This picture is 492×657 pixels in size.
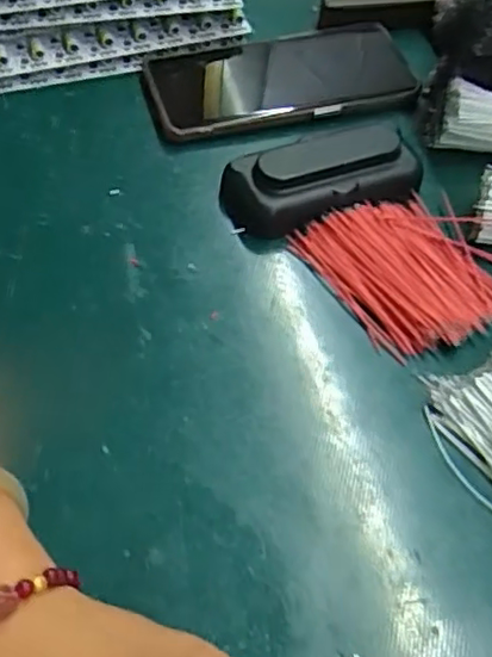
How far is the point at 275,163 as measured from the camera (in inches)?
15.06

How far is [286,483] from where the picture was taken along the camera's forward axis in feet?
1.013

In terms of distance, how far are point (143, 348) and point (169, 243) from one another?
2.57 inches

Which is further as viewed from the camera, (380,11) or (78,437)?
(380,11)

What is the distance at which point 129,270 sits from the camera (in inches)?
14.50

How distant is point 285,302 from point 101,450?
0.387 ft

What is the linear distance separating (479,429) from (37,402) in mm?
197

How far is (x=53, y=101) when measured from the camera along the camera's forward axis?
441 mm

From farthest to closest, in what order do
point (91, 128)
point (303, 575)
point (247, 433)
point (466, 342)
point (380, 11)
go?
1. point (380, 11)
2. point (91, 128)
3. point (466, 342)
4. point (247, 433)
5. point (303, 575)

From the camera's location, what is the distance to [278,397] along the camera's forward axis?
33.3cm

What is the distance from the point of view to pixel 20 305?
0.351 metres

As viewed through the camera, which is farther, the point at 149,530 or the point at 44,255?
the point at 44,255

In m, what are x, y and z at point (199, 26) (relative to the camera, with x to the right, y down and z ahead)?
(-0.030, -0.195, 0.464)

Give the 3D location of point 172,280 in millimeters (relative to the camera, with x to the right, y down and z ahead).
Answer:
(-38, -24, 366)

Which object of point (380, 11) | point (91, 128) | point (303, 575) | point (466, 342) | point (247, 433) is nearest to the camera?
point (303, 575)

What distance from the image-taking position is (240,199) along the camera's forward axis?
387 mm

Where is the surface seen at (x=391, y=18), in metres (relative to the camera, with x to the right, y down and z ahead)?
(0.094, -0.202, 0.479)

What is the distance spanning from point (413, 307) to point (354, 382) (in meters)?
0.048

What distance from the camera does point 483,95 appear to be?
16.25 inches

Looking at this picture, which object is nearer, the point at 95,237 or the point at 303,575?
the point at 303,575

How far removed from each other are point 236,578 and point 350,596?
0.045 meters

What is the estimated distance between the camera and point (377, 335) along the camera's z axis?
1.176ft

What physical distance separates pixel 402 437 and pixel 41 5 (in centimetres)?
33.1
